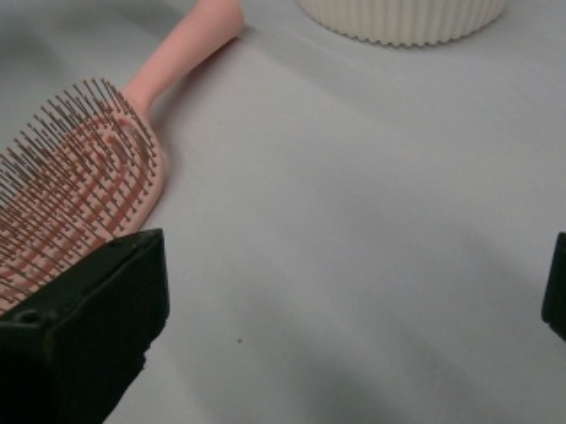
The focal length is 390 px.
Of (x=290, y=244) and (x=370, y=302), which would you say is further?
(x=290, y=244)

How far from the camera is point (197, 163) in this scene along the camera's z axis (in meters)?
0.202

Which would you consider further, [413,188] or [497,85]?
[497,85]

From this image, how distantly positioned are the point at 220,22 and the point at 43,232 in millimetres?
153

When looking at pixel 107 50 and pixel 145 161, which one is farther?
pixel 107 50

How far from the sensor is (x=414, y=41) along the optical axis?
0.217 metres

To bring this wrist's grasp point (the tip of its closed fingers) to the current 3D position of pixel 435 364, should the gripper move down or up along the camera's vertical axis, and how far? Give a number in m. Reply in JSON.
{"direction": "down", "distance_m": 0.046}

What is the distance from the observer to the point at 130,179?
0.189m

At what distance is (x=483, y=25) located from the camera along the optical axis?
216 millimetres

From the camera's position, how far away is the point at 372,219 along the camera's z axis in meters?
0.163

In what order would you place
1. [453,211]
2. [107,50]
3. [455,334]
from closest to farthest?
[455,334] < [453,211] < [107,50]

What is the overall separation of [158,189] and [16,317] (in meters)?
0.141

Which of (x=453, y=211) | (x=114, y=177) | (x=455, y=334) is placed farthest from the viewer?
(x=114, y=177)

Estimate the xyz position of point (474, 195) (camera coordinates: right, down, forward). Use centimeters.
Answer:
(8.4, -0.7, 16.0)

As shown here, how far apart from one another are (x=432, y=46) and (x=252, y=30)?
0.121 meters

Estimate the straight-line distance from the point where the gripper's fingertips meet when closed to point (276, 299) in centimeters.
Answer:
5.3

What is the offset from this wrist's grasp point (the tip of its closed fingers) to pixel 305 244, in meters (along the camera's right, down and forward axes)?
(-0.009, 0.007, 0.052)

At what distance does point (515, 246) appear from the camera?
0.144 meters

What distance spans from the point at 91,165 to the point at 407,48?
0.614 ft

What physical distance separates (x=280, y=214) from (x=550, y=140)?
131mm

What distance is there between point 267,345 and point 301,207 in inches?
2.44

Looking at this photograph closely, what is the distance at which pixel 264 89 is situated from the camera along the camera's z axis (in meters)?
0.227

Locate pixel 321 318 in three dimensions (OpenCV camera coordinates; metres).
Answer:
(0.015, 0.040, 0.144)

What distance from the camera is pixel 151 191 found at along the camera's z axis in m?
0.188

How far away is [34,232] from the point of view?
0.584ft

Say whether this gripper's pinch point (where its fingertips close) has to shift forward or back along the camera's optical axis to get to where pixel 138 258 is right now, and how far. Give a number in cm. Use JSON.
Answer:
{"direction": "back", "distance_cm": 3.9}

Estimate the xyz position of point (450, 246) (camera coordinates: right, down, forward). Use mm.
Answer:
(67, 14, 150)
